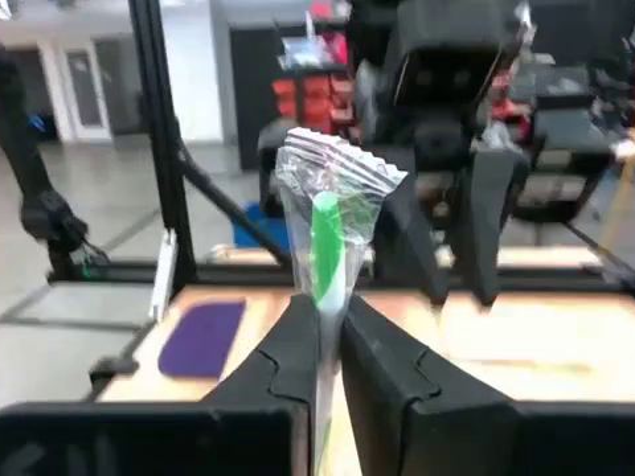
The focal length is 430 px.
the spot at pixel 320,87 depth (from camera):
2389 millimeters
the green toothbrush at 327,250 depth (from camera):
103 millimeters
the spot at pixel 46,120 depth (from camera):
5096 millimeters
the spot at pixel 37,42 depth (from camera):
4817 millimeters
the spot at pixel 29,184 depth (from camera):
668 millimeters
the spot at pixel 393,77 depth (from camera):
223 millimeters
